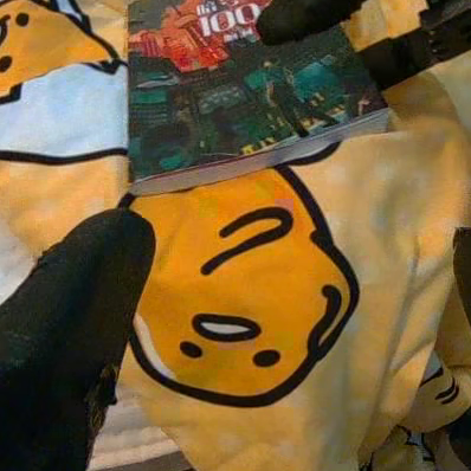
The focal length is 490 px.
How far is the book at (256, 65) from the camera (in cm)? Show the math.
Actual size ~ 13.8 cm
Edges: (129, 102), (347, 39)
Size in pixels = sqrt((347 - 129)**2 + (102 - 39)**2) = 227 px
Distance = focal length * actual size / size in pixels = 490 * 13.8 / 227 = 29.8 cm
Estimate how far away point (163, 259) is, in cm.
24.4
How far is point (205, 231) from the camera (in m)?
0.247
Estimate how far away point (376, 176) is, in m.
0.252
